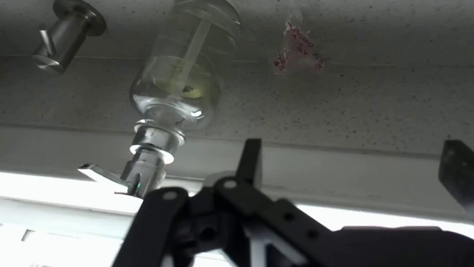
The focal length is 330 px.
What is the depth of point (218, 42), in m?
0.307
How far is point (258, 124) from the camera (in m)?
0.342
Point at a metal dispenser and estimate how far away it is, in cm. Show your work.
Pixel: (68, 34)
Endpoints: (34, 60), (90, 5)
Span in the image = sqrt((90 - 34)^2 + (60 - 5)^2) = 78 px
Actual span ≈ 7.8 cm
Depth = focal length * actual span / span in the image = 330 * 7.8 / 78 = 33.0 cm
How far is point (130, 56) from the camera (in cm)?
42.1
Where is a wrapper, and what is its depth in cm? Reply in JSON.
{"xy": [299, 45], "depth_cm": 31.5}
